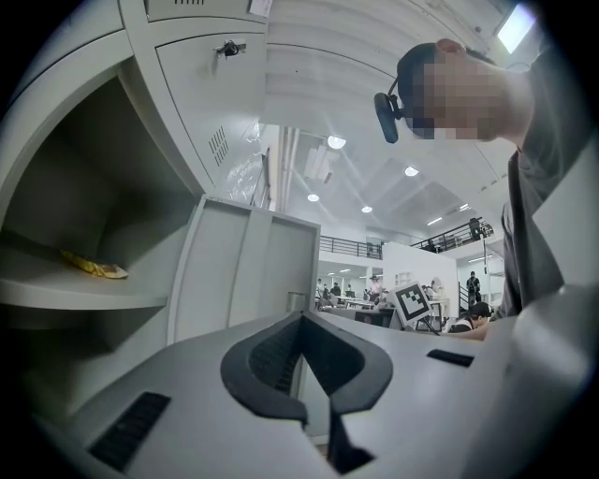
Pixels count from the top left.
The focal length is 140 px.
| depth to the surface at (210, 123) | 19.5 cm |
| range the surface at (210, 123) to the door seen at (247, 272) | 29.1 cm |
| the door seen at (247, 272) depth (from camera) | 24.5 cm |
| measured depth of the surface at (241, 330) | 7.1 cm |
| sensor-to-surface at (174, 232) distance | 25.4 cm |
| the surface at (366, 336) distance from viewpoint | 6.4 cm |
